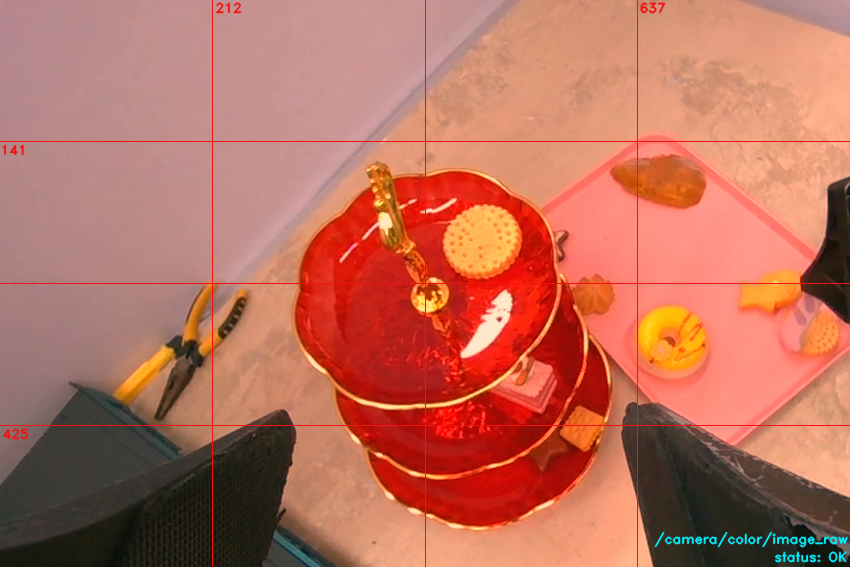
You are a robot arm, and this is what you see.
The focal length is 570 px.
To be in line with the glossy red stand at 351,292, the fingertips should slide 8.1 cm to the left.
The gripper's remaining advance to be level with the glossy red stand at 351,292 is 16.7 cm.
